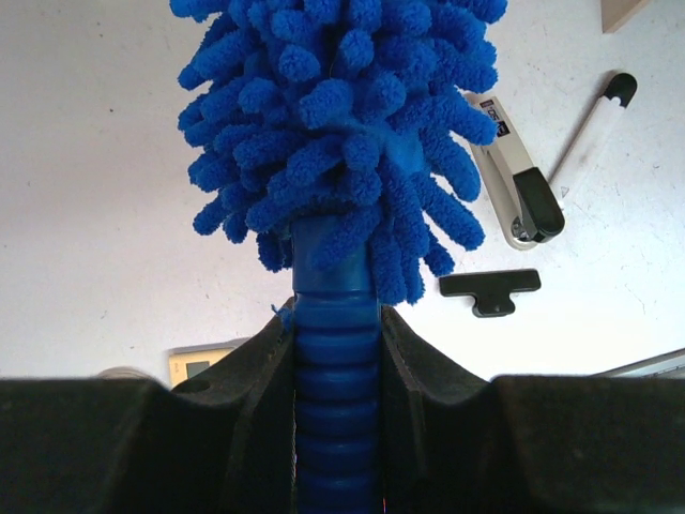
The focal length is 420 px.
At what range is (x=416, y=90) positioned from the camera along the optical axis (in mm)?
102

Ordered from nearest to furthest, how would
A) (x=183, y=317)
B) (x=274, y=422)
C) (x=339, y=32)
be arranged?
(x=274, y=422) → (x=339, y=32) → (x=183, y=317)

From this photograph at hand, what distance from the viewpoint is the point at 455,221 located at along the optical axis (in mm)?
109

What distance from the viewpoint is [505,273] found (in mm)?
422

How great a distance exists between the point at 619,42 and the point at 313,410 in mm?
514

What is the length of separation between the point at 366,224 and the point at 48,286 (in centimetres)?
44.2

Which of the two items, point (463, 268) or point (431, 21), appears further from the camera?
point (463, 268)

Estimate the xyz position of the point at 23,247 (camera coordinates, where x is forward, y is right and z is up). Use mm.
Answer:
(422, -324, 9)

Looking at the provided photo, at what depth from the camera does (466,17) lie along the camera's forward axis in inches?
3.92

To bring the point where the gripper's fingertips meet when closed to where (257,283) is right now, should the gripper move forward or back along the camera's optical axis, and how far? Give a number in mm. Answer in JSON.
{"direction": "forward", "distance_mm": 274}

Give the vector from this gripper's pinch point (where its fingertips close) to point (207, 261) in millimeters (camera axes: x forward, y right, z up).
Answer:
(274, -135, 13)

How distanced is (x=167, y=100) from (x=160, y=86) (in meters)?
0.02

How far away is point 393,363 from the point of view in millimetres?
92

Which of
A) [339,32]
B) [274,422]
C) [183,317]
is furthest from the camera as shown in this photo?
[183,317]

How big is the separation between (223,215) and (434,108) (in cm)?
6.3

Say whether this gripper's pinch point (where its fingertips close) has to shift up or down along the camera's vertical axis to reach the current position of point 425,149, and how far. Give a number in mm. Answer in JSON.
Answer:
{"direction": "up", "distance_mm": 46}

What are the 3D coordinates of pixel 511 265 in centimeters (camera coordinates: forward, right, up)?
(42.7, 17.1, -0.9)

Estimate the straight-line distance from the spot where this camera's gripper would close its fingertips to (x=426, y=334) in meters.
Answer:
0.29

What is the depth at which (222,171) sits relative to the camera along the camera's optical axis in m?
0.11

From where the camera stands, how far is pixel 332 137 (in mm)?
96

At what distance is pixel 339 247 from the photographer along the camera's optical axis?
10.1 cm

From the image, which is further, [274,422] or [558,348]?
[558,348]

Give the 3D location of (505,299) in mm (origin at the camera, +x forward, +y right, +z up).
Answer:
(412, 160, -42)

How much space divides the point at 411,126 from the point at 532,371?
0.40 metres

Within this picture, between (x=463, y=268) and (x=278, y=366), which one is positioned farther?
(x=463, y=268)

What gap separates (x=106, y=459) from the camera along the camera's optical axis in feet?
0.10

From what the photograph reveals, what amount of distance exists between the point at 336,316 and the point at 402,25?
70mm
